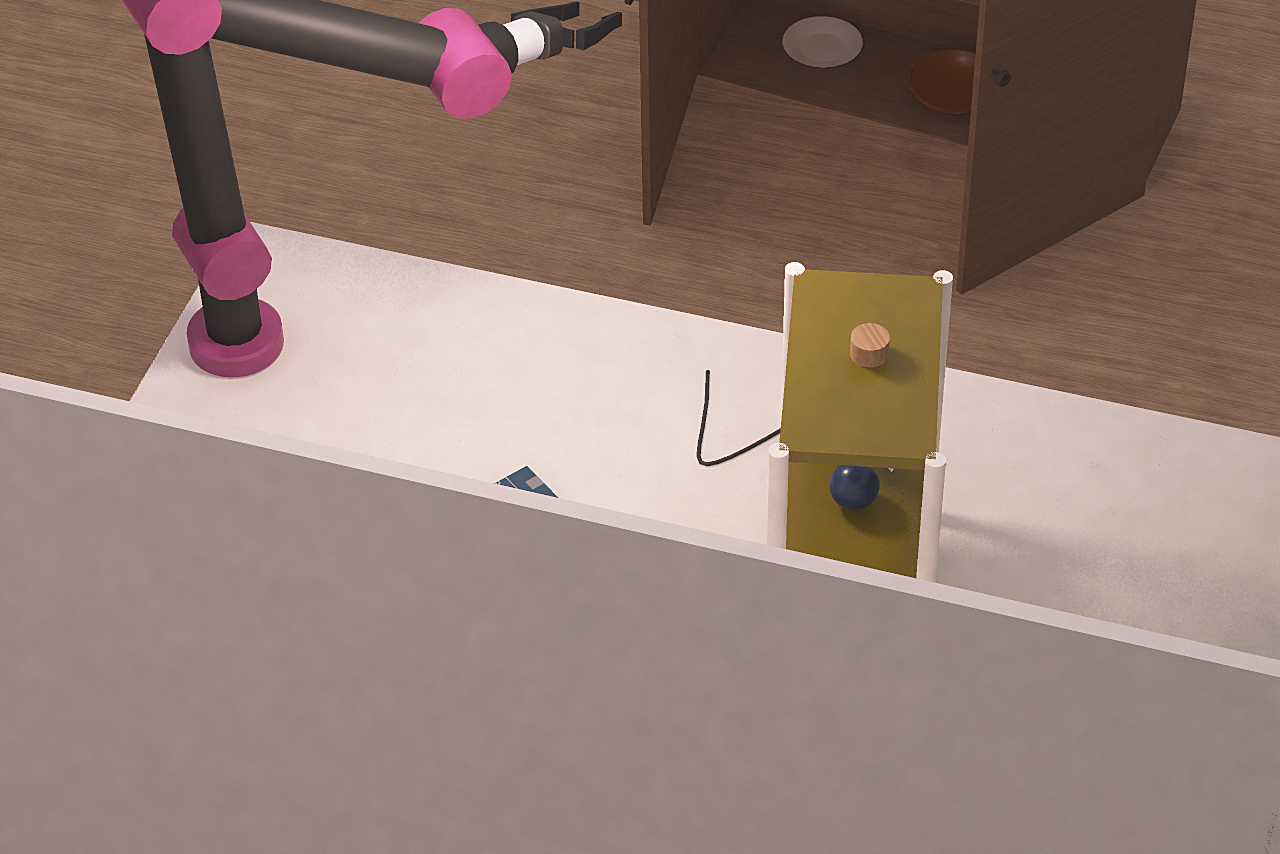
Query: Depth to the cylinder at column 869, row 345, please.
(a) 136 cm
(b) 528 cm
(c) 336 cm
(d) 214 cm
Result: c
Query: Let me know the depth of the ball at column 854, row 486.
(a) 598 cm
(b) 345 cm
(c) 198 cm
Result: b
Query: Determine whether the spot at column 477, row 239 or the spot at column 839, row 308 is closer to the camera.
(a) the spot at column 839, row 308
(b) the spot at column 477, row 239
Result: a
